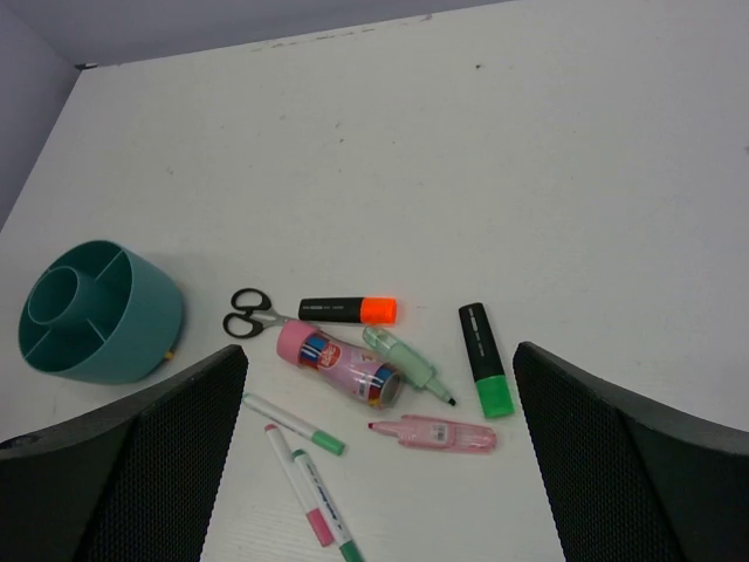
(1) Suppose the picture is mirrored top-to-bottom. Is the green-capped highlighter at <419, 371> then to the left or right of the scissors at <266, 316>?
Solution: right
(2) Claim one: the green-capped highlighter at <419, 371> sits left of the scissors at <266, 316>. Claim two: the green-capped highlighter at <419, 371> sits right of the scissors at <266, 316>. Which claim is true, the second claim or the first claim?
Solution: the second claim
